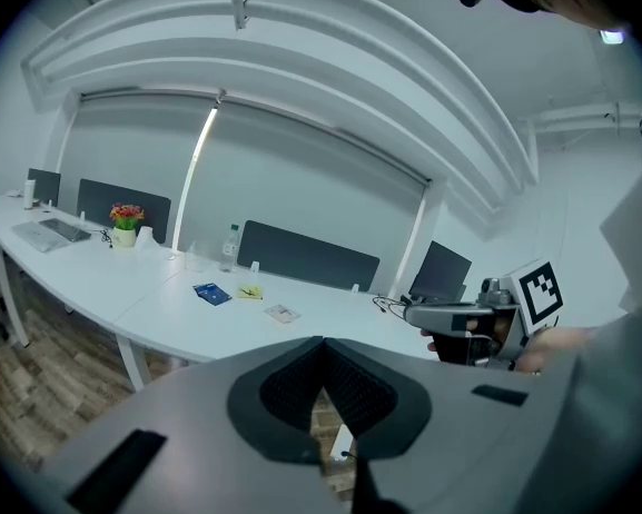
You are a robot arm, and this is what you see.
Say the depth of the point at (228, 160). Answer in cm. Number only.
Answer:
91.9
Say the depth of the point at (463, 156). Answer in cm. Number only.
Answer:
96.0
Say the depth of the point at (393, 109). Answer in cm. Number only.
Answer:
80.3
Say the depth of the point at (421, 125). Answer in cm. Number only.
Answer:
86.1
Say the depth of the point at (393, 302). Answer in cm. Number only.
Answer:
105.6
